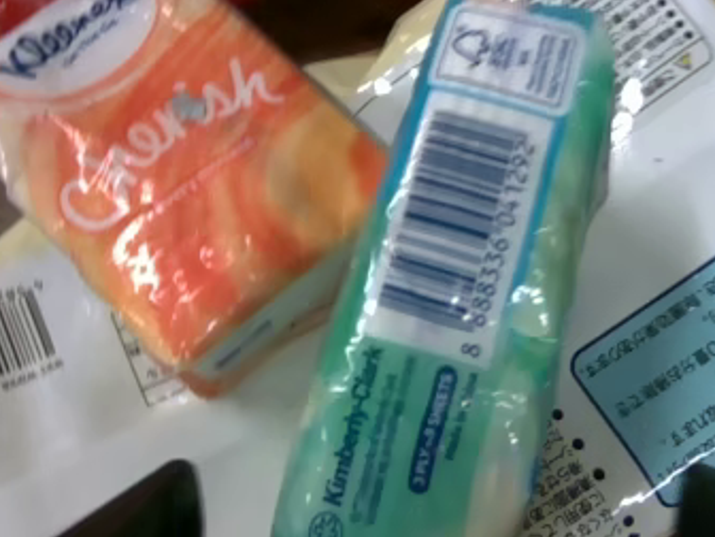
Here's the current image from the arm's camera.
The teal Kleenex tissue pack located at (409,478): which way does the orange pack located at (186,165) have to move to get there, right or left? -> Right
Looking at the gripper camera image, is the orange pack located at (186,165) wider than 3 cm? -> Yes
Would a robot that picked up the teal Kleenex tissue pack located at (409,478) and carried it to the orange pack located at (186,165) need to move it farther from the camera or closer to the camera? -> Farther
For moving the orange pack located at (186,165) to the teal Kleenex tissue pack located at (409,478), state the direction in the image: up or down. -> Down
